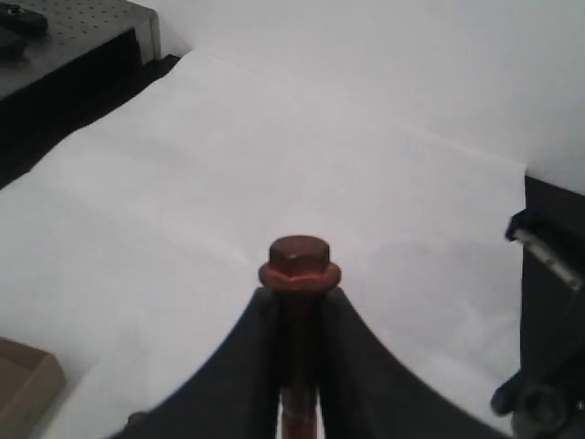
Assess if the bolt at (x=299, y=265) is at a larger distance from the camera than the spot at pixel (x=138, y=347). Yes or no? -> No.
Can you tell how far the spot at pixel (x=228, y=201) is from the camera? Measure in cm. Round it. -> It's 55 cm away.
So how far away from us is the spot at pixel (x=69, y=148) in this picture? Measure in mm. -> Maybe 577 mm.
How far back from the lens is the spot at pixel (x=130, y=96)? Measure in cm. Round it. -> About 68 cm.
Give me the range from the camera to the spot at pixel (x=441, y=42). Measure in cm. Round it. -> I'd estimate 61 cm.
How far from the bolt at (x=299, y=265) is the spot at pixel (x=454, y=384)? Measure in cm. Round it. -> About 39 cm apart.
